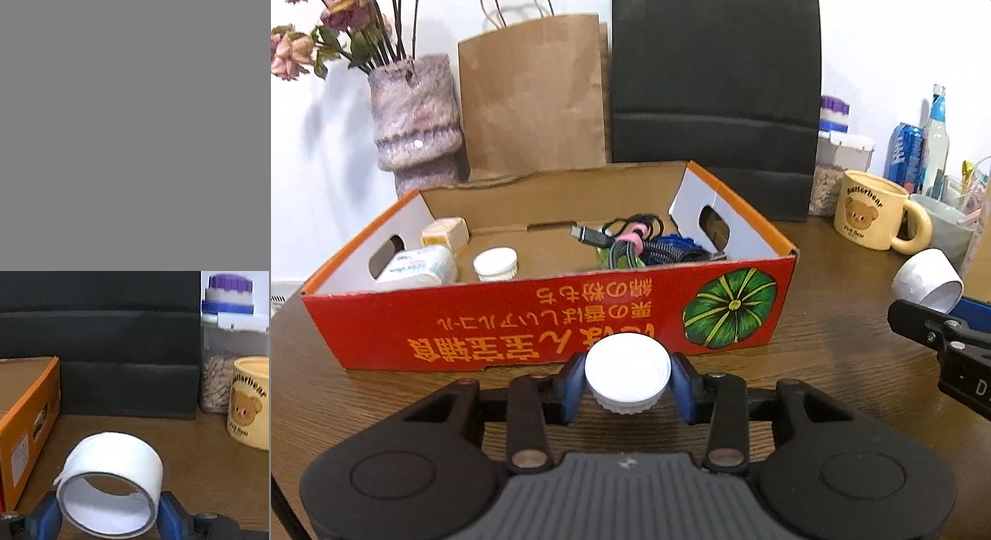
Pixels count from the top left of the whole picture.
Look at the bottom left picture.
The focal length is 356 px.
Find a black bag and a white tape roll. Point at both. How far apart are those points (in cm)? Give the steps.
Black bag: pixel (97, 287), depth ≈ 39.0 cm
White tape roll: pixel (119, 458), depth ≈ 13.1 cm
Difference in the image plane ≈ 16.6 cm
Depth difference = 39.0 - 13.1 = 25.9 cm
Total distance = √(difference in the image plane² + depth difference²) = √(16.6² + 25.9²) = 30.8 cm
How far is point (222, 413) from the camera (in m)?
0.430
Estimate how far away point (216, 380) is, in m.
0.416
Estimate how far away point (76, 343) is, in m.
0.415
